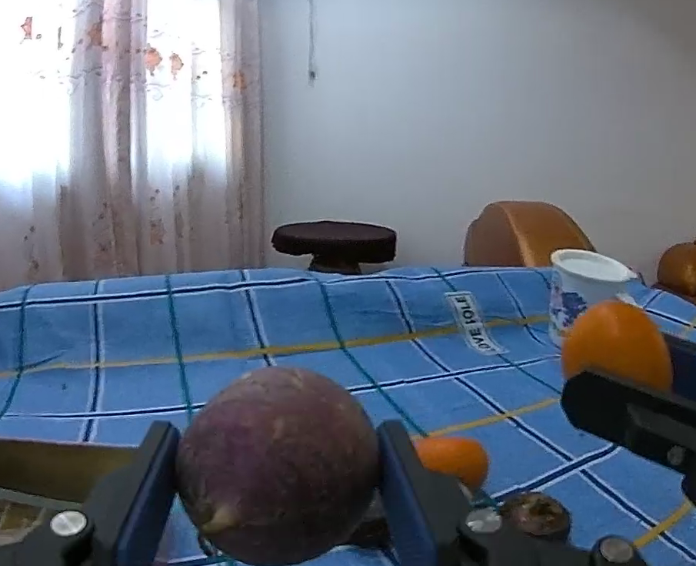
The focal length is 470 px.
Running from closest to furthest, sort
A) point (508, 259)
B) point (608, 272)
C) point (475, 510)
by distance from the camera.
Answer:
point (475, 510)
point (608, 272)
point (508, 259)

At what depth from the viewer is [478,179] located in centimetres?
250.6

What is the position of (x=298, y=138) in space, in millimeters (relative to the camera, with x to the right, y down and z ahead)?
(-269, -828, 2595)

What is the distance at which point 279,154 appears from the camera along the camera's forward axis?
262.6 centimetres

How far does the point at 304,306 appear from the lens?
18.50 inches

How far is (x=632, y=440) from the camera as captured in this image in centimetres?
10.1

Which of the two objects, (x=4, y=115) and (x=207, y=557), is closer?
(x=207, y=557)

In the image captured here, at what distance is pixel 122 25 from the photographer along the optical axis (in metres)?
1.294

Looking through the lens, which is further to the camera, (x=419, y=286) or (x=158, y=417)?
(x=419, y=286)

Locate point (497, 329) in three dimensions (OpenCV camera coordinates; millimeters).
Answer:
(172, 51, 518)

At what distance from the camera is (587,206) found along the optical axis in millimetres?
2435

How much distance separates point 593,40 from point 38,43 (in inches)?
106.29

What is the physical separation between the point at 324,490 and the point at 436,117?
2.608 metres

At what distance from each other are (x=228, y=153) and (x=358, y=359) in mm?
1999

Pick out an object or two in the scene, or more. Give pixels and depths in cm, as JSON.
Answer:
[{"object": "small orange fruit", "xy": [456, 460], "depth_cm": 24.2}, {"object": "blue checked cloth", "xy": [212, 341], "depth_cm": 42.7}, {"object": "white cup", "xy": [585, 293], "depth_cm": 46.0}, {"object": "round purple fruit", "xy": [277, 464], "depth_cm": 8.7}]

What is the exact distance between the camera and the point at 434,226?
2.595 meters

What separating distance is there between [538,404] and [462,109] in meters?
2.366

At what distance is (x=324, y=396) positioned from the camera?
0.101m
